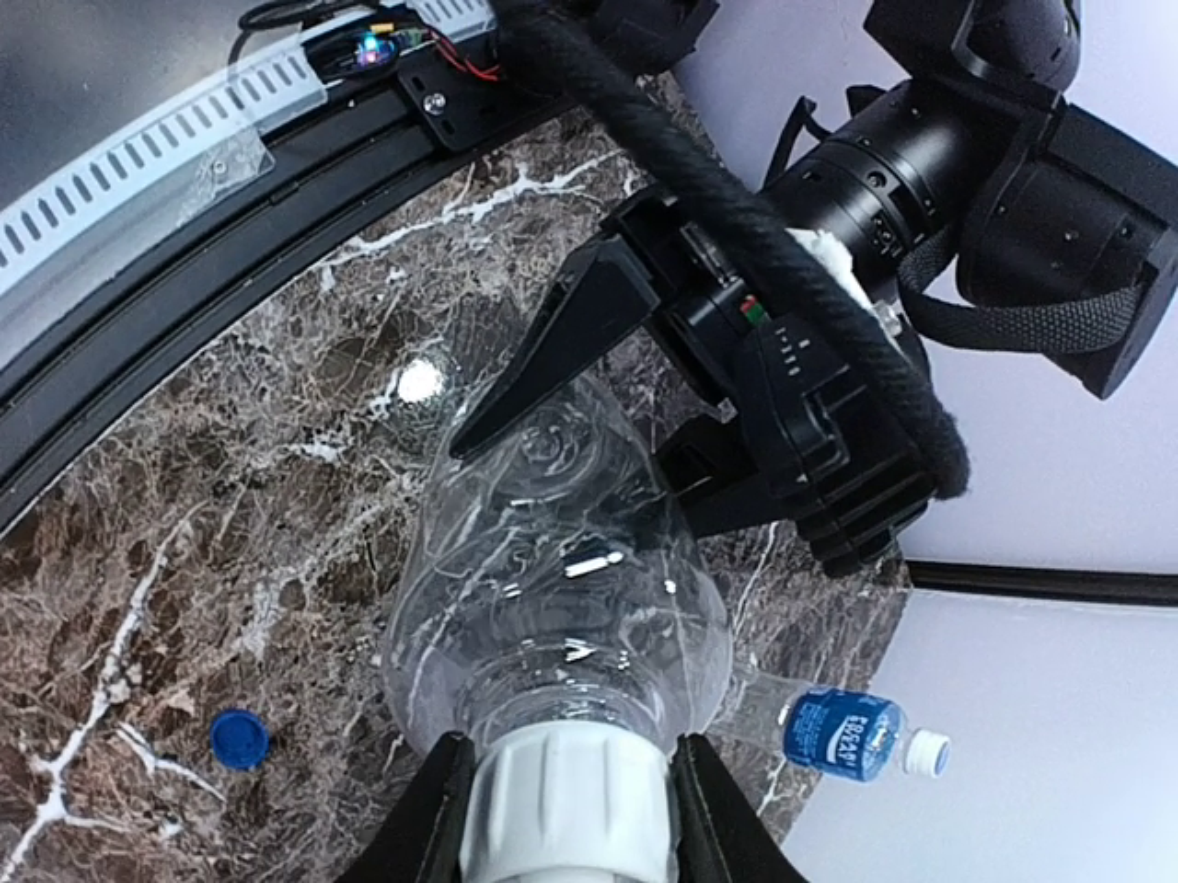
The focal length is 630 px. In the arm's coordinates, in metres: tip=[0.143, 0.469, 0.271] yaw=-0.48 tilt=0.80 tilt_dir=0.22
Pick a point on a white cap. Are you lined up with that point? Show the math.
White cap: at (571, 799)
Going straight down, the gripper lands at: (573, 761)
Error right in the image: about -0.013 m
Error up in the image: about 0.005 m, after correcting for the viewing angle (in raw pixels, the point is below the landing spot)
Image right, in the arm's axes = (cos(yaw), sin(yaw)) = (cos(-0.48), sin(-0.48)) = (0.887, -0.462)
Image up, in the arm's axes = (-sin(yaw), cos(yaw)) = (0.462, 0.887)
Move = error right * image right + error up * image up = -0.013 * (0.887, -0.462) + 0.005 * (0.462, 0.887) = (-0.009, 0.010) m
New position = tip + move = (0.143, 0.469) + (-0.009, 0.010) = (0.134, 0.479) m
Length of the move = sqrt((-0.009)^2 + 0.010^2) = 0.013 m
Lined up (within 0.02 m)? 0.013 < 0.02, so yes
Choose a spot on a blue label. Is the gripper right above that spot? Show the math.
Blue label: at (840, 734)
Going straight down, the gripper lands at: (573, 761)
Error right in the image: about 0.316 m
Error up in the image: about -0.137 m, after correcting for the viewing angle (in raw pixels, the point is above the landing spot)
Image right, in the arm's axes = (cos(yaw), sin(yaw)) = (cos(-0.48), sin(-0.48)) = (0.887, -0.462)
Image up, in the arm's axes = (-sin(yaw), cos(yaw)) = (0.462, 0.887)
Move = error right * image right + error up * image up = 0.316 * (0.887, -0.462) + (-0.137) * (0.462, 0.887) = (0.217, -0.268) m
New position = tip + move = (0.143, 0.469) + (0.217, -0.268) = (0.360, 0.201) m
Length of the move = sqrt(0.217^2 + (-0.268)^2) = 0.345 m
Lined up (within 0.02 m)? 0.345 >= 0.02, so no
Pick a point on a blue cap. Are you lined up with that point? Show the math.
Blue cap: at (240, 736)
Going straight down, the gripper lands at: (573, 761)
Error right in the image: about -0.023 m
Error up in the image: about -0.097 m, after correcting for the viewing angle (in raw pixels, the point is above the landing spot)
Image right, in the arm's axes = (cos(yaw), sin(yaw)) = (cos(-0.48), sin(-0.48)) = (0.887, -0.462)
Image up, in the arm's axes = (-sin(yaw), cos(yaw)) = (0.462, 0.887)
Move = error right * image right + error up * image up = -0.023 * (0.887, -0.462) + (-0.097) * (0.462, 0.887) = (-0.065, -0.075) m
New position = tip + move = (0.143, 0.469) + (-0.065, -0.075) = (0.078, 0.394) m
Length of the move = sqrt((-0.065)^2 + (-0.075)^2) = 0.099 m
Lined up (within 0.02 m)? 0.099 >= 0.02, so no
